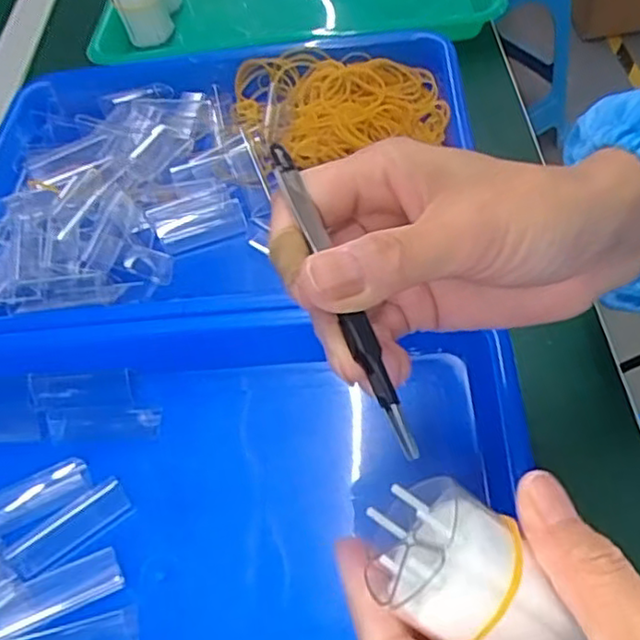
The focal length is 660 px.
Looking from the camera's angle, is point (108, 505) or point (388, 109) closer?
point (108, 505)

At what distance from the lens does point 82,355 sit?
35.2 centimetres

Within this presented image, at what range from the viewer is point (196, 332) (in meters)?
0.346

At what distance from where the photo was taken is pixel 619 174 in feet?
0.777

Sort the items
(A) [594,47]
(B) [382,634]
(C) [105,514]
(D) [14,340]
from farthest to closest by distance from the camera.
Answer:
1. (A) [594,47]
2. (D) [14,340]
3. (C) [105,514]
4. (B) [382,634]

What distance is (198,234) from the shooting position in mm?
417

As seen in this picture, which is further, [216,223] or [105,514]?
[216,223]

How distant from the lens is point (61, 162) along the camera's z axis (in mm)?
466

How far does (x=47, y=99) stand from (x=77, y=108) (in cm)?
2.5

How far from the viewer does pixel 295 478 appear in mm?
314

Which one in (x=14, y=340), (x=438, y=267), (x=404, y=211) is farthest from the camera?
(x=14, y=340)

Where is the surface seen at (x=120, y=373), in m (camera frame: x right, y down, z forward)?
(-0.105, 0.028, 0.350)

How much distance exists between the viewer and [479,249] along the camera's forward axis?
0.683 feet

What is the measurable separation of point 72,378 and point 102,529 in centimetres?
8.3

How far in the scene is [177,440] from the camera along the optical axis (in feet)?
1.094

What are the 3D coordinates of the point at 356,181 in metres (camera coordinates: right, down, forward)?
(0.013, -0.049, 0.230)

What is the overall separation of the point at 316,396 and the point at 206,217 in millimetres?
147

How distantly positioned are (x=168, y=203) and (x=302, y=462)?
7.56 inches

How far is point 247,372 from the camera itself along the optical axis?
0.354 metres

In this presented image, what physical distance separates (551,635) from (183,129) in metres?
0.400

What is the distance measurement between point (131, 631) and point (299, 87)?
0.370m

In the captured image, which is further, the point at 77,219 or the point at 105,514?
the point at 77,219

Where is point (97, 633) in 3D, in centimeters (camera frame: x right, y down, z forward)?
(-9.4, 13.3, 28.5)
